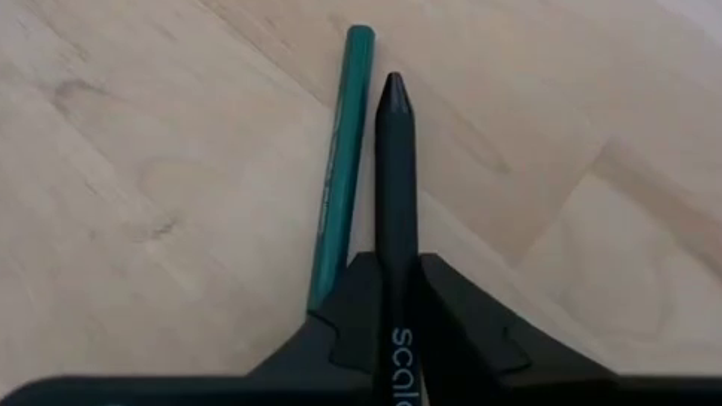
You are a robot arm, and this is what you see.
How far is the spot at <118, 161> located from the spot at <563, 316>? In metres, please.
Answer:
roughly 0.10 m
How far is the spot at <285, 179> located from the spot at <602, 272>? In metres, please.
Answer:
roughly 0.07 m
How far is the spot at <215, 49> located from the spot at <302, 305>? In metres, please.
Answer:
roughly 0.06 m
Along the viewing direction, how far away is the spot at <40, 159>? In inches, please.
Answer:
roughly 4 in
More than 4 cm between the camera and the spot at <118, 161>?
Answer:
yes
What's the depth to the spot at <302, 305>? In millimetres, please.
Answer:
roughly 92 mm
